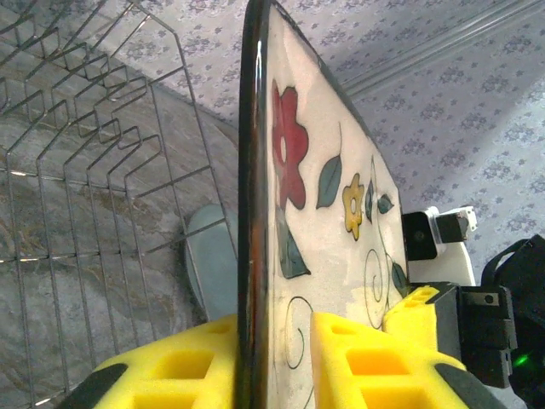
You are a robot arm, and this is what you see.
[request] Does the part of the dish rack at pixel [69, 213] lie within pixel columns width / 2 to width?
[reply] no
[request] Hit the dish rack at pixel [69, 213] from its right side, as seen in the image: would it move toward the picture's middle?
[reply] no
